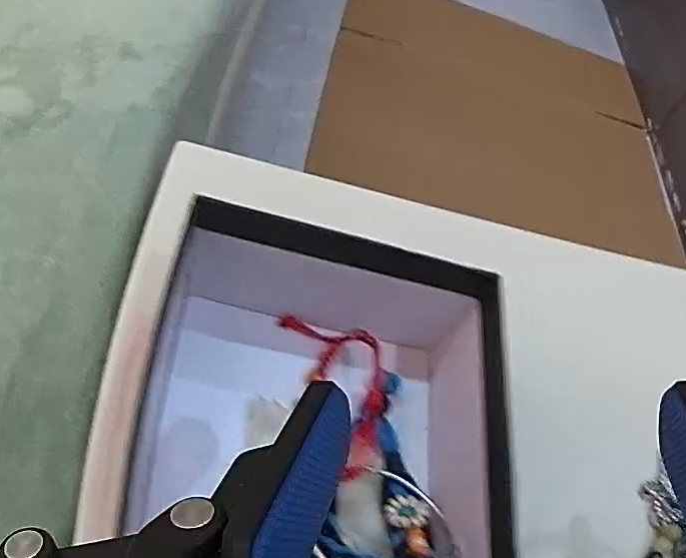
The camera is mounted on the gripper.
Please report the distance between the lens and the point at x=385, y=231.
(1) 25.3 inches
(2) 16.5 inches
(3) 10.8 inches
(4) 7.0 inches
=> 3
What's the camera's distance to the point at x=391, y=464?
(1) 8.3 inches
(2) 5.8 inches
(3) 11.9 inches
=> 1
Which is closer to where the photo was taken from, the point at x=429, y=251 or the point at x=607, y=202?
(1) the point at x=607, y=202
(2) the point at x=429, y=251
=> 2
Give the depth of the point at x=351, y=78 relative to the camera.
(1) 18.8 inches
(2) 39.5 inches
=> 2
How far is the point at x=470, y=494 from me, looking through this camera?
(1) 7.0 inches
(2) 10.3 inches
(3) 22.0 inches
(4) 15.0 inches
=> 1
